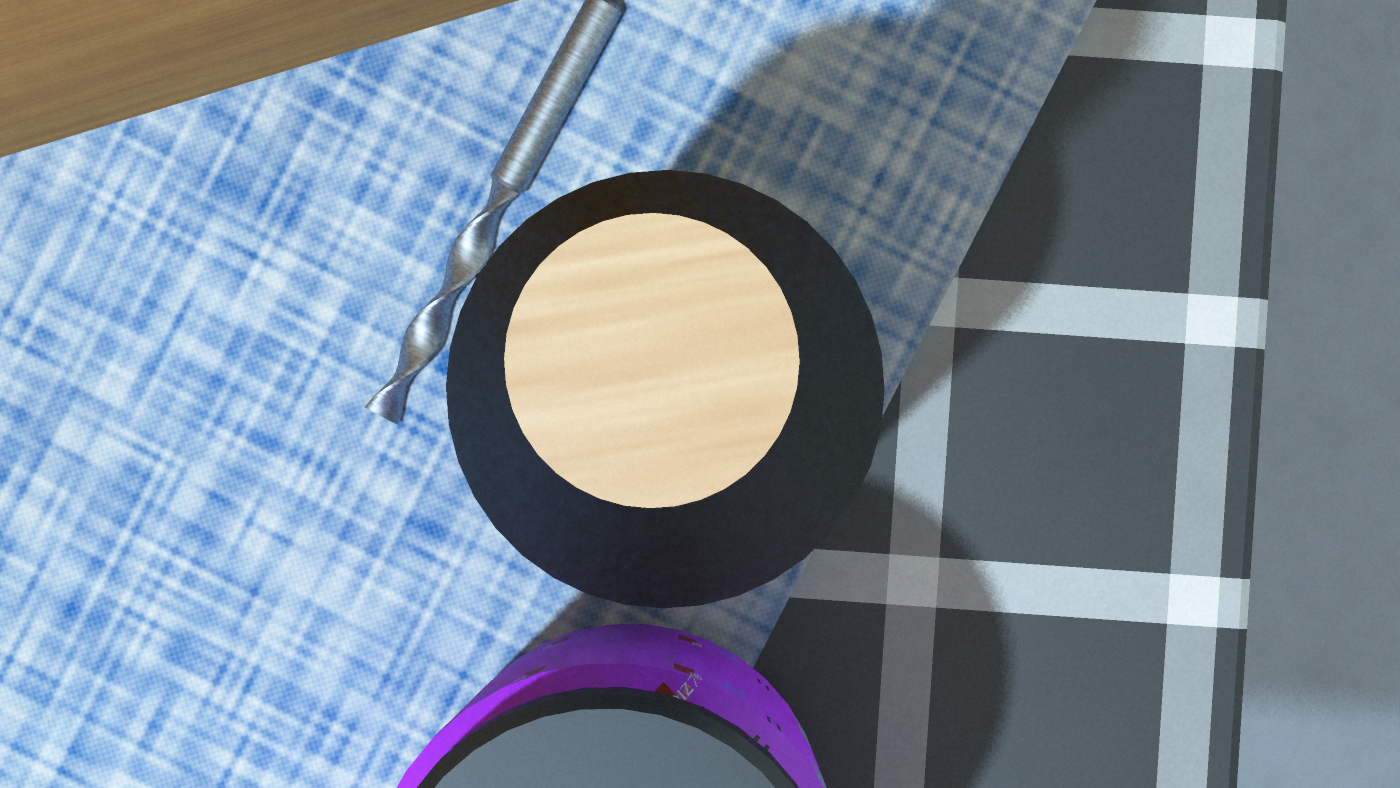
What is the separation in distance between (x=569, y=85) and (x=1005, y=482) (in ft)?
0.365

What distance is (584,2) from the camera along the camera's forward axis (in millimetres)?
496

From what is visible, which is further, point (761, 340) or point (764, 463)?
point (764, 463)

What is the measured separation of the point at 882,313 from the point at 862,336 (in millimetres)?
146

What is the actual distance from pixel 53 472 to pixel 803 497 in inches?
8.15

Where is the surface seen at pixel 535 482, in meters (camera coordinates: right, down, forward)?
(-0.021, 0.011, 0.334)

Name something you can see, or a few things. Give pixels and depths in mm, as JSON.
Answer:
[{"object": "bottle", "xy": [665, 389], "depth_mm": 268}]

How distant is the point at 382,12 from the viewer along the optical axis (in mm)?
475

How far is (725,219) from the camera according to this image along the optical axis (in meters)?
0.342

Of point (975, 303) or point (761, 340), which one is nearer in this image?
point (761, 340)

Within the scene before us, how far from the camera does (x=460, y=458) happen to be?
360mm

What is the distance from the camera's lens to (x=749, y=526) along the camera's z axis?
0.337 m

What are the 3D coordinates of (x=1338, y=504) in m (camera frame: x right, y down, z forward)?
(0.346, 0.060, 1.434)

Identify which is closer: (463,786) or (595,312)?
(595,312)

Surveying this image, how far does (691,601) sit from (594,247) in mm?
100

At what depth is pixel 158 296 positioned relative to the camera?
1.641 ft

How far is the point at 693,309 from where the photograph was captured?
0.269m

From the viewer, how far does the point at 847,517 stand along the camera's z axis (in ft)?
1.643
